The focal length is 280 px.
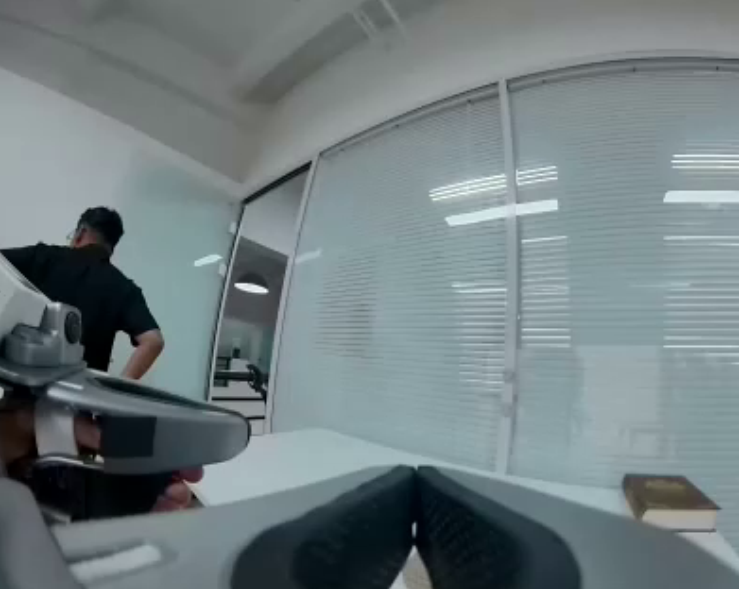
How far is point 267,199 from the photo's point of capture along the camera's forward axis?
7.518ft

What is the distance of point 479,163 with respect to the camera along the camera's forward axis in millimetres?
1016

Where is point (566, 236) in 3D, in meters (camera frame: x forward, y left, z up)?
(0.734, -0.584, 0.187)

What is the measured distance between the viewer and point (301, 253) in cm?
155.0

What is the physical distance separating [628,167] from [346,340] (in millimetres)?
1199

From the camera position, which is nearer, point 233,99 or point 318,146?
point 318,146

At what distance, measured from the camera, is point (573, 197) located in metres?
0.75

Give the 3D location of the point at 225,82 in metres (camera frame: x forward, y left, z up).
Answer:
(2.353, 1.427, 2.046)

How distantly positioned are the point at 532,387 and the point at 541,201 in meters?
0.60

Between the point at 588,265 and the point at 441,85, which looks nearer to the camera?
the point at 588,265

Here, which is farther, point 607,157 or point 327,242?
point 327,242

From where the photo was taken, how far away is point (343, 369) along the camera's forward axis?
3.718ft

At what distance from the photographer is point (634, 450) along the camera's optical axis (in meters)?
0.46

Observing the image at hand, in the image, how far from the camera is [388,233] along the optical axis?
1.20 m

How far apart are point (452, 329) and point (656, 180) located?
2.674 feet

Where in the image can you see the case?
[409, 576]

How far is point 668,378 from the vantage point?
46.1cm

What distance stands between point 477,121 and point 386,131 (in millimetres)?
526
